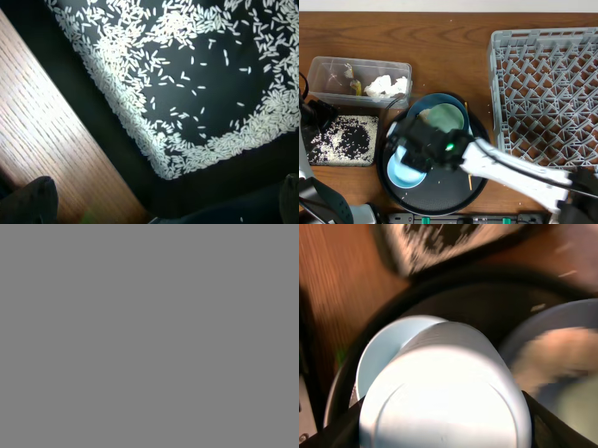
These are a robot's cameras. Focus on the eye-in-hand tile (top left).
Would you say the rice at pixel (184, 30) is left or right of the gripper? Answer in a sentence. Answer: To bring the tool in line with the rice at pixel (184, 30), nudge it right.
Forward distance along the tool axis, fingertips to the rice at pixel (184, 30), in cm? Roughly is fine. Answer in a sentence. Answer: Only counting the approach direction, the rice at pixel (184, 30) is forward of the fingertip plane by 14 cm.
